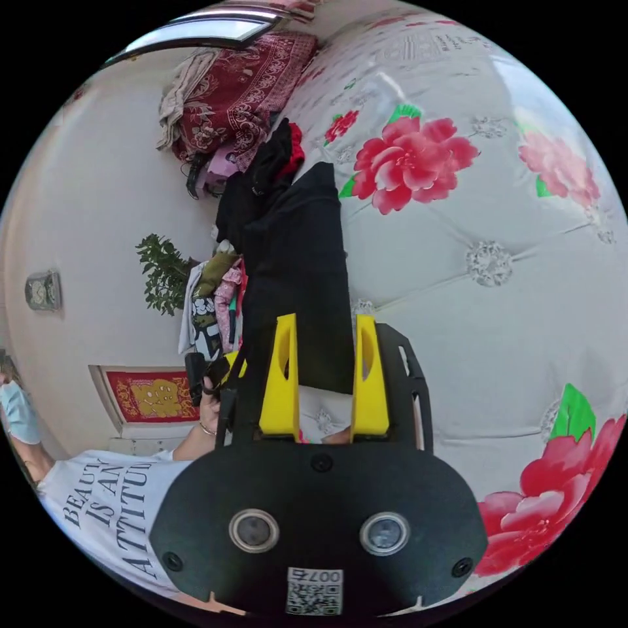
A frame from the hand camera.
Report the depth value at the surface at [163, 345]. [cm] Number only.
128.9
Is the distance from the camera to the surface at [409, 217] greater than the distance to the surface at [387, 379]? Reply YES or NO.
YES
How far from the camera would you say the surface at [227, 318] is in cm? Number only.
59.8
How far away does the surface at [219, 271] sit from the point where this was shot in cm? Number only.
53.7
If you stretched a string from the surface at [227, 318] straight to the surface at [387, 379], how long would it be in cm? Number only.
62.3
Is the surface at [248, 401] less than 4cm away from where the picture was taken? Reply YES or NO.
NO
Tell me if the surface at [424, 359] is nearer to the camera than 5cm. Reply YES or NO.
NO
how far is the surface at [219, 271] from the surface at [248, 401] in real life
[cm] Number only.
58.2
